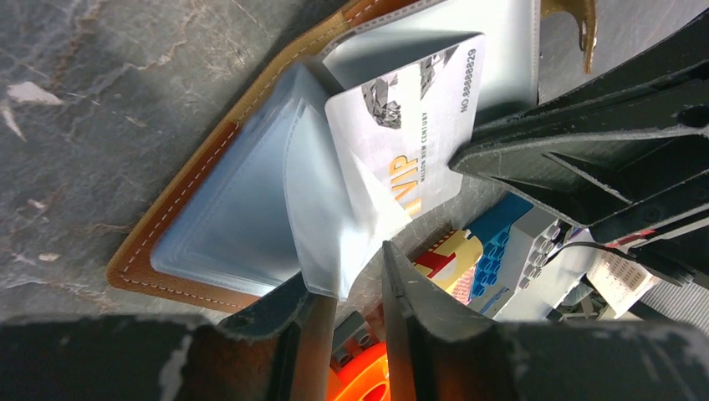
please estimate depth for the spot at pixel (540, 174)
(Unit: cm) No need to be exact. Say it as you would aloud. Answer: Fifteen centimetres
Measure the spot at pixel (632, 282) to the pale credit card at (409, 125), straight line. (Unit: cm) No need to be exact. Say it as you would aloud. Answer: Seventy-eight centimetres
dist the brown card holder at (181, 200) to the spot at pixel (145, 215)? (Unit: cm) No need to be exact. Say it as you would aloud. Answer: One centimetre
